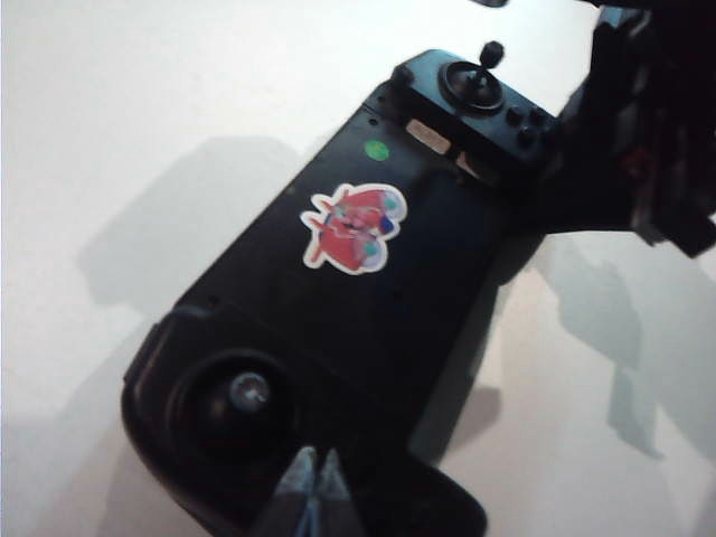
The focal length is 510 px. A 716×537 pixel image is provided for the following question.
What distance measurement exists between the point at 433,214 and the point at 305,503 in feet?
0.42

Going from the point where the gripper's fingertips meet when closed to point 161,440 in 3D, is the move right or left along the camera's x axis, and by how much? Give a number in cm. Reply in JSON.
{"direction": "left", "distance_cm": 3.9}

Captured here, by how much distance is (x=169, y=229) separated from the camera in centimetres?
18.6

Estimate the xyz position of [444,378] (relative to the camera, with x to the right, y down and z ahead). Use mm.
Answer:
(30, 42, 197)

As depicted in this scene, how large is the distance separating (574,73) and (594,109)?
0.593ft

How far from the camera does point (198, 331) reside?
0.445ft

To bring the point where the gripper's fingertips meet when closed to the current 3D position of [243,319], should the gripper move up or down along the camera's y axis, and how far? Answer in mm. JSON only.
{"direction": "up", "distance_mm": 24}

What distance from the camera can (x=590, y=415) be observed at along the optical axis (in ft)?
0.70

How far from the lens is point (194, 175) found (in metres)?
0.20

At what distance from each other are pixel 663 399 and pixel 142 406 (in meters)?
0.22

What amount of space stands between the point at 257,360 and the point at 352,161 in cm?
9.3

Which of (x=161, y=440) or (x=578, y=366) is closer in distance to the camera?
(x=161, y=440)

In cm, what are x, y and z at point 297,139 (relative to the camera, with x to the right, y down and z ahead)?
(-3.2, -5.9, 22.8)

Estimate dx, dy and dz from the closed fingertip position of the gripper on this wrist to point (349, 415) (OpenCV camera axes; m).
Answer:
(0.005, 0.001, 0.039)

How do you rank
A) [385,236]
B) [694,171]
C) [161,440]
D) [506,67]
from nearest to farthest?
[161,440]
[694,171]
[385,236]
[506,67]

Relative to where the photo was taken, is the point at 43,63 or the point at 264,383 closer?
the point at 264,383

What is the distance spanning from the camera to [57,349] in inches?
6.09

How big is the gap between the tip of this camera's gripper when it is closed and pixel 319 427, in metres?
0.04

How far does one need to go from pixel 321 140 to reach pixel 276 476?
155 mm

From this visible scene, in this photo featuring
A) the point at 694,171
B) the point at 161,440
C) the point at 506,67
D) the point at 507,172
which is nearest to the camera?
the point at 161,440

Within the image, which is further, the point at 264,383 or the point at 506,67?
the point at 506,67

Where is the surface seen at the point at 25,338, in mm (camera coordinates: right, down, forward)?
(-103, 20, 153)

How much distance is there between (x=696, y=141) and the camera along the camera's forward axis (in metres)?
0.16

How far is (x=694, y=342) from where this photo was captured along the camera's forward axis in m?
0.26

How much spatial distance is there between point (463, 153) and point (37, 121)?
16.5 centimetres

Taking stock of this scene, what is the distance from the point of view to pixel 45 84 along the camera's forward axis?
7.67 inches

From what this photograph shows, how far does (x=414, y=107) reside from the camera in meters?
0.22
